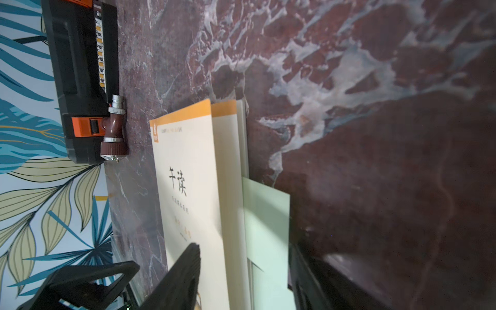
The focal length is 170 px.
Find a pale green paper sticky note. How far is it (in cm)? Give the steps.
Location: (266, 201)
Opposite edges: (266, 185), (266, 275)
Span in pixels = 275 - 185 = 90 px
True span ≈ 5.7 cm
Depth = focal length * true span / span in pixels = 170 * 5.7 / 90 = 10.8 cm
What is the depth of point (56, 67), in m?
0.341
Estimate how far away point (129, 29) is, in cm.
23.8
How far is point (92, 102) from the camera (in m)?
0.344
